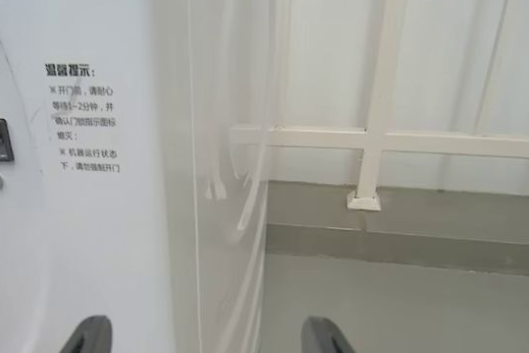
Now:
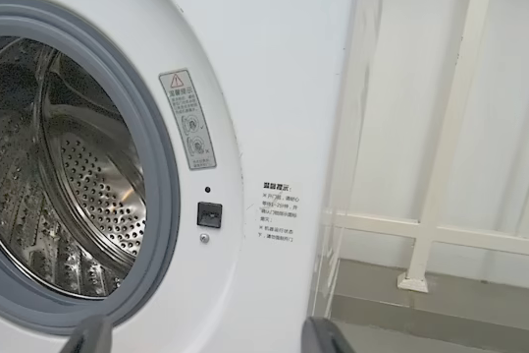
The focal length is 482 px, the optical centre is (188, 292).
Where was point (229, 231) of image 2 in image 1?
[25, 164]
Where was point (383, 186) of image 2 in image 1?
[322, 91]
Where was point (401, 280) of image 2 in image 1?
[351, 200]
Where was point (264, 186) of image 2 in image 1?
[48, 72]
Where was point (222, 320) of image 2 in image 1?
[49, 309]
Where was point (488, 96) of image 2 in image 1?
out of view
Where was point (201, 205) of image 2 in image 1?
out of view
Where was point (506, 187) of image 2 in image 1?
[460, 78]
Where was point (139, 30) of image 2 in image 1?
out of view
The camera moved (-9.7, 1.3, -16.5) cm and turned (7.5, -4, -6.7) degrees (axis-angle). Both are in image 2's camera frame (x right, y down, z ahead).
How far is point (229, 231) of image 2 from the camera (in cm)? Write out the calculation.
In image 1: (25, 164)
Lens distortion: small
Corrected for the turn = (25, 164) rotated by (-7.5, 4, 6.7) degrees = (77, 216)
Parallax in x = 77 - 229 = -152 px
Pixels from centre = 77 - 188 = -111 px
Depth = (focal length · move right - pixels from centre · move ahead) / parallax = (482 · (-9.7) - (-111) · (-16.5)) / (-152) = (-4675.4 - 1831.5) / (-152) = -6506.9 / (-152) = 42.8 cm
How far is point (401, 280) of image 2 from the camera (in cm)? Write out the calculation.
In image 1: (351, 200)
Lens distortion: small
Corrected for the turn = (351, 200) rotated by (-7.5, 4, 6.7) degrees = (393, 284)
Parallax in x = 393 - 401 = -8 px, too small to triangulate
Estimated depth ≈ 129.7 cm
